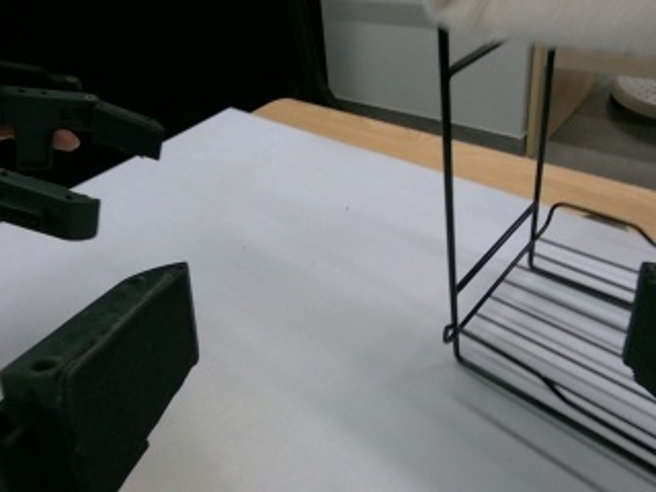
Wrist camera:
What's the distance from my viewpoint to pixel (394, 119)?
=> Looks like 1761 millimetres.
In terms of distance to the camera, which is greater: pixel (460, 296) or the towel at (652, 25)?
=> My answer is pixel (460, 296).
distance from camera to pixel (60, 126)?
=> Approximately 270 millimetres.
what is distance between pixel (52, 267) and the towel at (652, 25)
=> The distance is about 519 millimetres.
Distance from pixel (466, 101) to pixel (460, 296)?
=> It's about 1421 millimetres.
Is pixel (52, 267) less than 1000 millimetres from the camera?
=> yes
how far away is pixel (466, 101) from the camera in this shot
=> Close to 1575 millimetres.
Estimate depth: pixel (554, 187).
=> The camera is 439 millimetres from pixel (554, 187).
